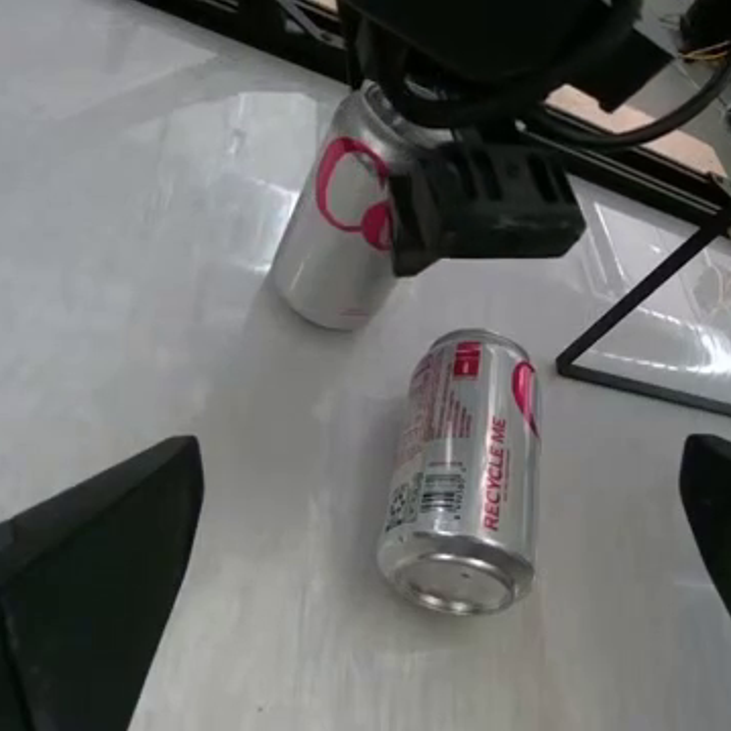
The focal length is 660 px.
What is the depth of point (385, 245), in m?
0.30
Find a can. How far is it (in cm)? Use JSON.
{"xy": [455, 548], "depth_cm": 24.9}
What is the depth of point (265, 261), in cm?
37.3
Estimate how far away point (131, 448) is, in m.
0.28
